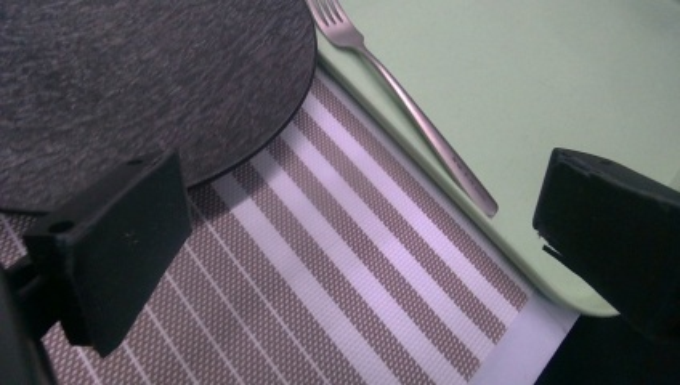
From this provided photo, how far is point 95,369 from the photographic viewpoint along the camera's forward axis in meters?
0.129

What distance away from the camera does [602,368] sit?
16.9 cm

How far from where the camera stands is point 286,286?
0.157 m

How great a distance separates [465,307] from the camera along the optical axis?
0.555ft

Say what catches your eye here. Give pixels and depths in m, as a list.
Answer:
- green tray (514, 97): 0.239 m
- fork (409, 108): 0.207 m
- plate (145, 72): 0.180 m
- placemat (345, 265): 0.166 m

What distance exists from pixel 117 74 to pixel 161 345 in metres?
0.135

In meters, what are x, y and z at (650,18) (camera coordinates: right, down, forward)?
(0.292, -0.164, 0.326)

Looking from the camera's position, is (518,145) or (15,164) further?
(518,145)

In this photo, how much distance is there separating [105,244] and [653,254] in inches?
3.88

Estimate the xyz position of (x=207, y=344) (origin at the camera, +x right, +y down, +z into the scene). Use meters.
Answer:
(-0.054, 0.061, 0.140)

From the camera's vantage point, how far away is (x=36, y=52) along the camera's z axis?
6.78 inches

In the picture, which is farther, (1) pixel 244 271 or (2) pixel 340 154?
(2) pixel 340 154

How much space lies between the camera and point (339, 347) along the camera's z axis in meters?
0.150

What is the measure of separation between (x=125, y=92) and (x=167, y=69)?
24 millimetres

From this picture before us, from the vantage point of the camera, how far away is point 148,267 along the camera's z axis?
72mm

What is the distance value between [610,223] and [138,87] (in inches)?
7.84

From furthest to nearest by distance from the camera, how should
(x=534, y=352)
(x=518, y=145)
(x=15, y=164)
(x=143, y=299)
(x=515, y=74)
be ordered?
(x=515, y=74), (x=518, y=145), (x=534, y=352), (x=15, y=164), (x=143, y=299)

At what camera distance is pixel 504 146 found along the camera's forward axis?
0.218 metres
